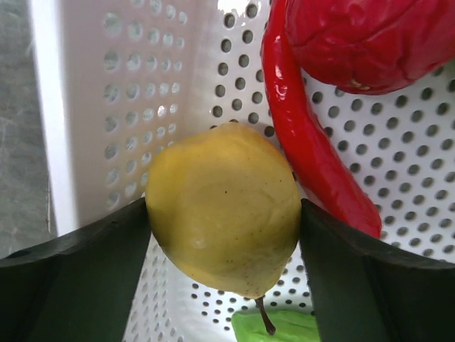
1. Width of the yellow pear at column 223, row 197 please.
7 centimetres.
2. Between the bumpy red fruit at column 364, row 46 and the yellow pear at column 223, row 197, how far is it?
7 centimetres.
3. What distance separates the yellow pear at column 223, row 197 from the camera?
11 centimetres.
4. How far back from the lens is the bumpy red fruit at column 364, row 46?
8 centimetres.
